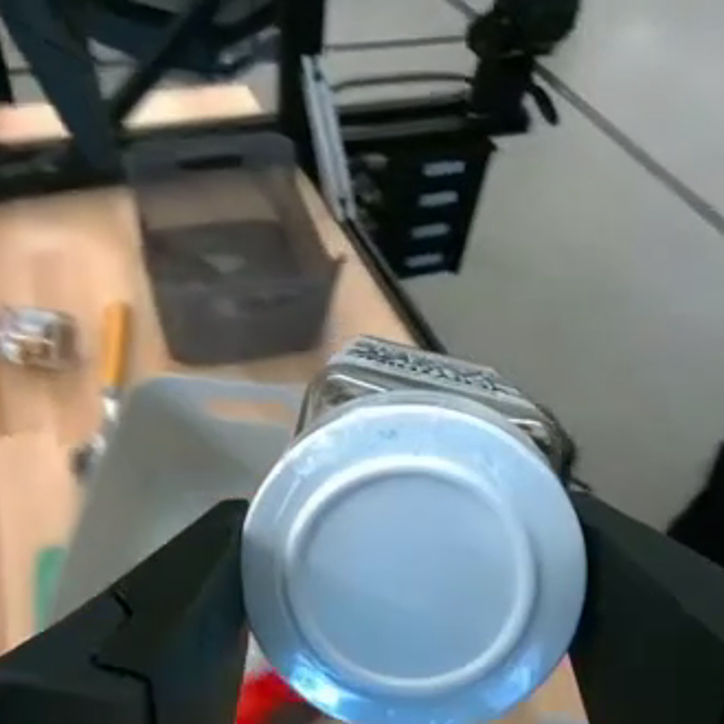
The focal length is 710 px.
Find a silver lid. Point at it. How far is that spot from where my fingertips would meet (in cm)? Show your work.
Where the fingertips would meet: at (396, 525), depth ≈ 11.0 cm
Silver lid: at (415, 562), depth ≈ 8.8 cm
Forward = object depth - fingertip depth = 8.8 - 11.0 = -2.2 cm
Right of the fingertips ≈ 0.0 cm
Down from the fingertips ≈ 0.1 cm
Straight-line distance = √(forward² + right² + down²) = √((-2.2)² + 0.0² + 0.1²) = 2.2 cm
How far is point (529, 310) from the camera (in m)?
1.876
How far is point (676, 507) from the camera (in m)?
1.489
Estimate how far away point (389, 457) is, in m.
0.087
